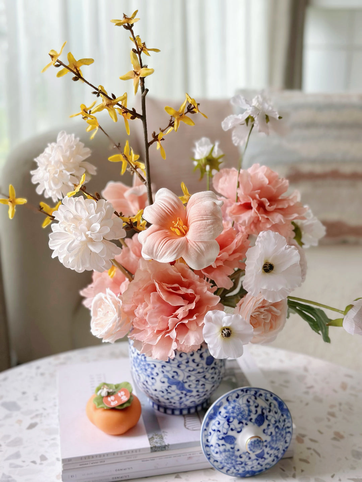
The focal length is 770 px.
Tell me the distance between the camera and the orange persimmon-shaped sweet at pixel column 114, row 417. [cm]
99.8
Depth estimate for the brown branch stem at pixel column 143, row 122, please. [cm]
88.3
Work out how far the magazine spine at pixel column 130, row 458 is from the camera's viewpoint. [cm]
98.2
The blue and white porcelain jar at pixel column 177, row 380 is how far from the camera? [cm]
98.4
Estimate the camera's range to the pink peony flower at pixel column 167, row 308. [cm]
89.2
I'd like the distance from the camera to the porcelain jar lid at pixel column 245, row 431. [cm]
93.5
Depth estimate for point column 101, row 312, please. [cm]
94.5
